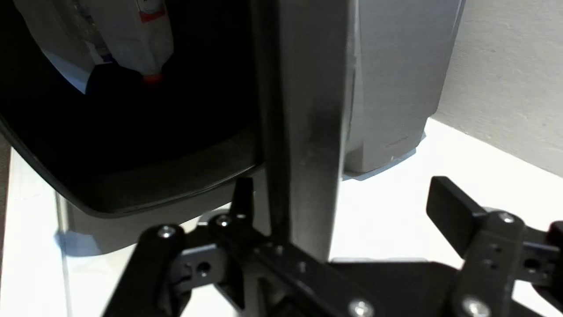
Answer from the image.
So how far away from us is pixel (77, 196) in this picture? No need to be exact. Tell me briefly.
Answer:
Depth: 0.30 metres.
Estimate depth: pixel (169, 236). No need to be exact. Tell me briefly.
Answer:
It's about 0.10 metres away.
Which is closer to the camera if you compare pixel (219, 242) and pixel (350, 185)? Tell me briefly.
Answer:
The nearer one is pixel (219, 242).
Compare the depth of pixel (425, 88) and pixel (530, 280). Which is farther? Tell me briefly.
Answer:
Probably pixel (425, 88).
